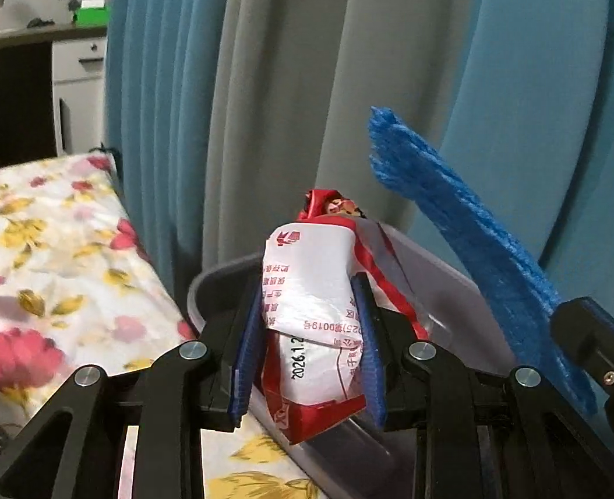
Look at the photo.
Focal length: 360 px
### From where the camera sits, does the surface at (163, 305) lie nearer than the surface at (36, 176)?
yep

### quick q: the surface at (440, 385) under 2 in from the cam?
nope

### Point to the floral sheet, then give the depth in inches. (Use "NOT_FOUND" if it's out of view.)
(21, 246), 11.1 in

